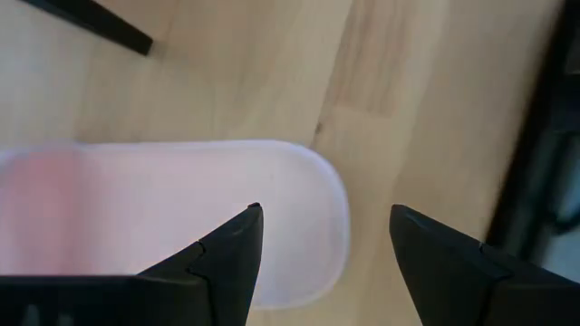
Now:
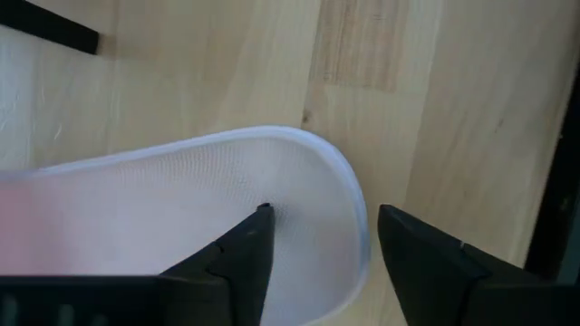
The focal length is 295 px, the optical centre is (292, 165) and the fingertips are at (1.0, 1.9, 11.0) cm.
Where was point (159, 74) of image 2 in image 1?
[199, 80]
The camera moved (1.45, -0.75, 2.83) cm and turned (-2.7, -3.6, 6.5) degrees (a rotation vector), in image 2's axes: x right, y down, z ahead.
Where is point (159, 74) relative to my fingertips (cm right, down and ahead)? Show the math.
Match in image 1: (199, 80)
Lens distortion: small
Corrected for the turn = (199, 80) rotated by (2.7, 3.6, -6.5) degrees = (208, 77)
Disparity in x = 208 − 159 = 49 px
Pixels from centre = 208 − 292 = -84 px
Depth = (focal length × move right − pixels from centre × move ahead) / disparity = (295 × 1.45 − (-84) × 2.83) / 49 = (427.75 − (-237.72)) / 49 = 665.47 / 49 = 13.6 cm
Right of the camera = (x − centre x) × depth / focal length = (159 − 292) × 13.6 / 295 = -6.1 cm
Down from the camera = (y − centre y) × depth / focal length = (74 − 165) × 13.6 / 295 = -4.2 cm
Offset = (right, down, depth) − fingertips = (-6.1, -4.2, 13.6) − (1.0, 1.9, 11.0) = (-7.1, -6.1, 2.6) cm
Between the fingers? no
